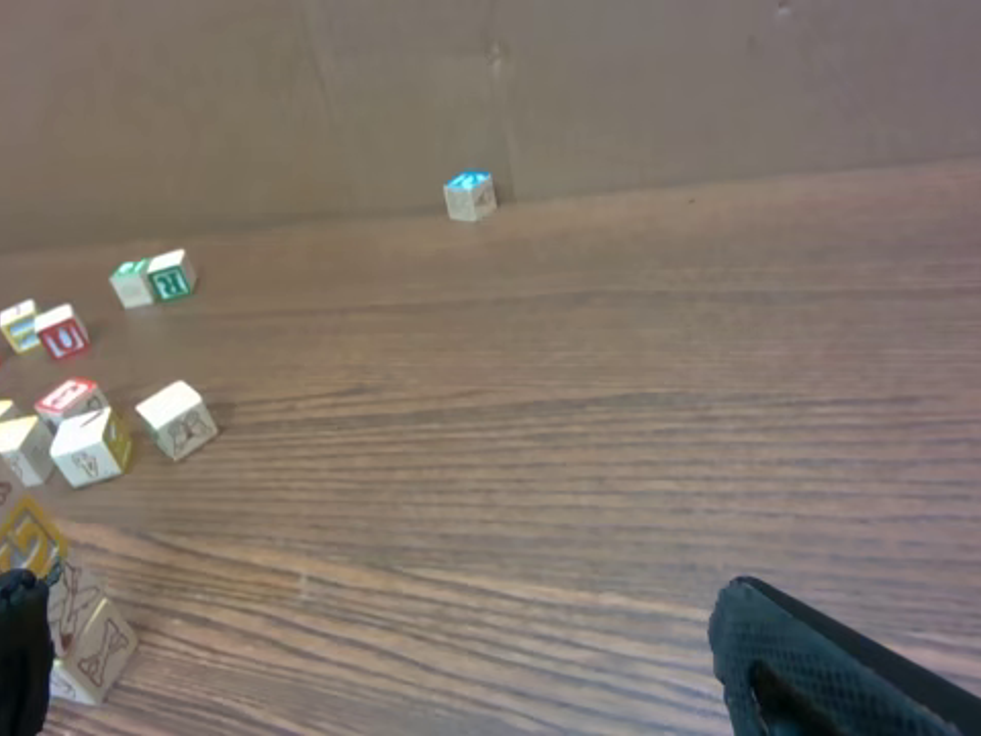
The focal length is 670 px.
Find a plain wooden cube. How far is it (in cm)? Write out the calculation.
Location: (172, 411)
Edges: (159, 390), (197, 449)
Size in the image = √((197 - 159)² + (449 - 390)²) = 70 px
Actual size ≈ 4.1 cm
Distance from the camera = focal length × actual size / size in the image = 670 × 4.1 / 70 = 39.2 cm
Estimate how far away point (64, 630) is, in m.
0.244
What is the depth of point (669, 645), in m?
0.224
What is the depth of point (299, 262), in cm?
57.3
